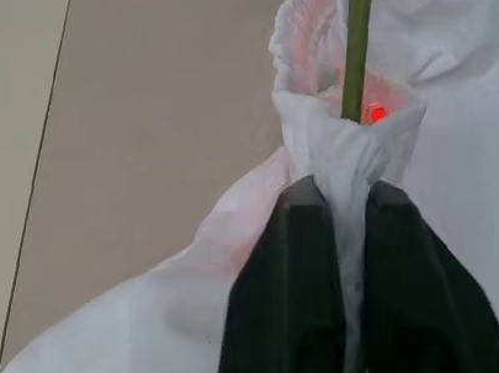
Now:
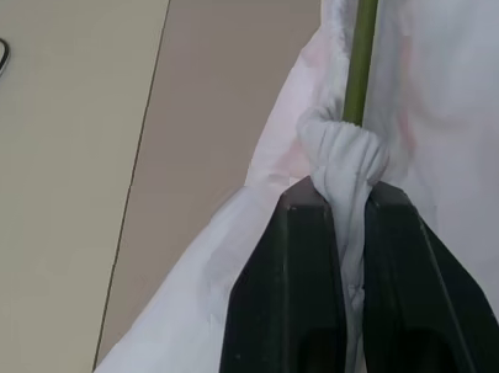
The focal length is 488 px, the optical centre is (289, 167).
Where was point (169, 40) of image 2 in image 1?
[75, 19]
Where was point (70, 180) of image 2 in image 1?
out of view
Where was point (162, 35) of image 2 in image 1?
[67, 14]
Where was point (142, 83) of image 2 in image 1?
[46, 67]
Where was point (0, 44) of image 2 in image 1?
out of view
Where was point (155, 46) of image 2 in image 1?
[61, 26]
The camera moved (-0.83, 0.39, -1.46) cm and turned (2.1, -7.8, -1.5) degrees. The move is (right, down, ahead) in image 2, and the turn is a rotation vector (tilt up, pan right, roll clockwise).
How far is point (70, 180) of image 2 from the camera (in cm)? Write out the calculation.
Match in image 1: out of view, so can't triangulate
Depth ≈ 36.3 cm
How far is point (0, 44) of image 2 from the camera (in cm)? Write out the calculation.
Match in image 1: out of view, so can't triangulate
Depth ≈ 50.6 cm
